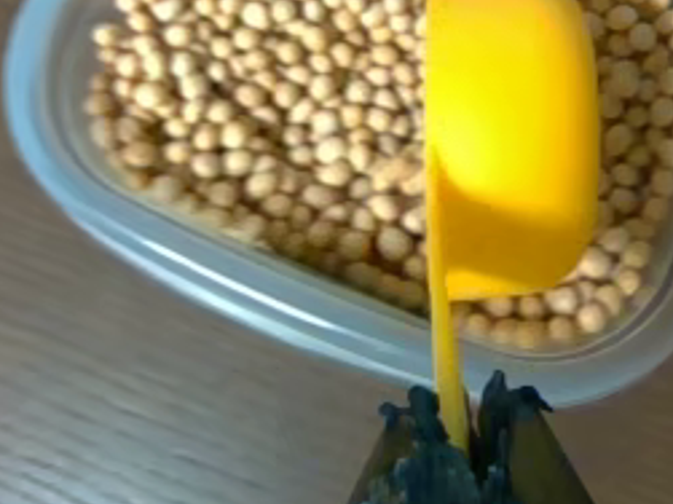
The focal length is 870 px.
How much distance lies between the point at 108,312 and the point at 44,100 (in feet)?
0.268

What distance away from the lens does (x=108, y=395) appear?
0.257 metres

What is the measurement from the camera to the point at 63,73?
199mm

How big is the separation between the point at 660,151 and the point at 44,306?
17.6cm

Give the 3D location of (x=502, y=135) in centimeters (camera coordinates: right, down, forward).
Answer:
(2.6, -1.8, 13.3)

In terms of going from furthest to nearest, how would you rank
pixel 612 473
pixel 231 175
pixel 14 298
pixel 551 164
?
pixel 14 298 → pixel 612 473 → pixel 231 175 → pixel 551 164

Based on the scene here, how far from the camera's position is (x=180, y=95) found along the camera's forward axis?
0.696 feet

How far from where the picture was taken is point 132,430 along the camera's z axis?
25.5 cm

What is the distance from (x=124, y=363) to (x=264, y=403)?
0.041 metres

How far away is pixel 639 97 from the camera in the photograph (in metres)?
0.196

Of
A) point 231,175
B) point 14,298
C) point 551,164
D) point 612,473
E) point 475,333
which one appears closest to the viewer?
point 551,164

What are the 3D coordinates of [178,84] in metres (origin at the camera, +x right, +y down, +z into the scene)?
(-0.037, -0.041, 0.212)

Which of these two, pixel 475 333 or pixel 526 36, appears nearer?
pixel 526 36

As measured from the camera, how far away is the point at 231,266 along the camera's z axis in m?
0.185

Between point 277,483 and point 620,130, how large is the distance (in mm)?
133

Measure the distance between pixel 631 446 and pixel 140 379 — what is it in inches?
5.40

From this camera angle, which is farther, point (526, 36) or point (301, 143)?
point (301, 143)

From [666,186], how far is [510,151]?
2.92 inches

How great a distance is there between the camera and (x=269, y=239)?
0.681 feet

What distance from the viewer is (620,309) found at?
0.606ft

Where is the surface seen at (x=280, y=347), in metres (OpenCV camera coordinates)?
(-0.015, 0.026, 0.252)

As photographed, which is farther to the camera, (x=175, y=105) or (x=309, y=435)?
(x=309, y=435)

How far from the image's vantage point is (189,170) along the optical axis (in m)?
0.211
